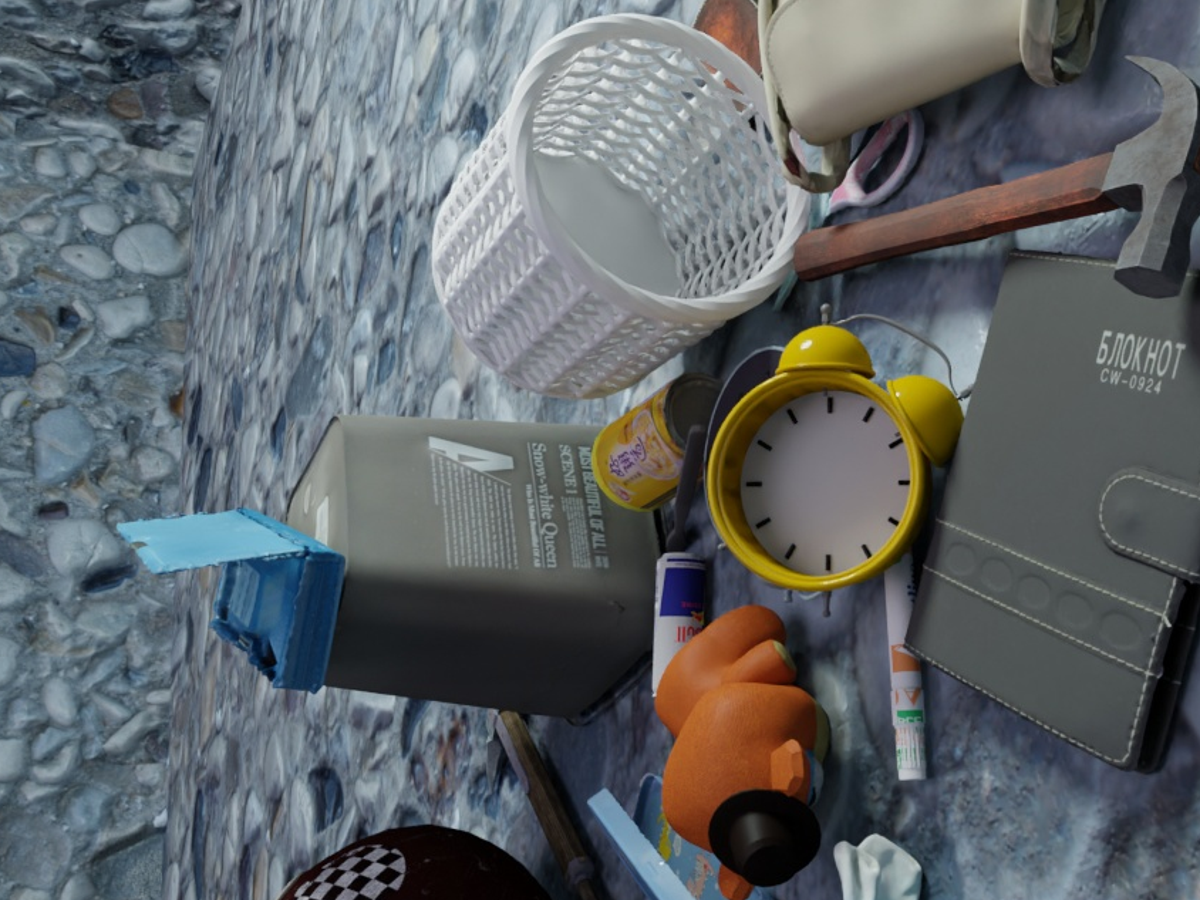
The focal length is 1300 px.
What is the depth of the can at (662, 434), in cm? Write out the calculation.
Opposite edges: (691, 373), (628, 509)
Actual size across the view ≈ 10.0 cm
Size in pixels = √((691 − 628)² + (509 − 373)²) = 150 px
Depth = focal length × actual size / size in pixels = 1300 × 10.0 / 150 = 86.7 cm
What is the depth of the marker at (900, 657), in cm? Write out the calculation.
Opposite edges: (899, 563), (912, 781)
Actual size across the view ≈ 11.4 cm
Size in pixels = √((912 − 899)² + (781 − 563)²) = 218 px
Depth = focal length × actual size / size in pixels = 1300 × 11.4 / 218 = 68.0 cm
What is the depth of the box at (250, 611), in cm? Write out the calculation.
Opposite edges: (132, 521), (317, 691)
Actual size across the view ≈ 16.4 cm
Size in pixels = √((317 − 132)² + (691 − 521)²) = 251 px
Depth = focal length × actual size / size in pixels = 1300 × 16.4 / 251 = 84.9 cm
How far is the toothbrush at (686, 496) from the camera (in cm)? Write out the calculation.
Opposite edges: (700, 425), (673, 552)
Actual size across the view ≈ 8.3 cm
Size in pixels = √((700 − 673)² + (552 − 425)²) = 130 px
Depth = focal length × actual size / size in pixels = 1300 × 8.3 / 130 = 83.0 cm
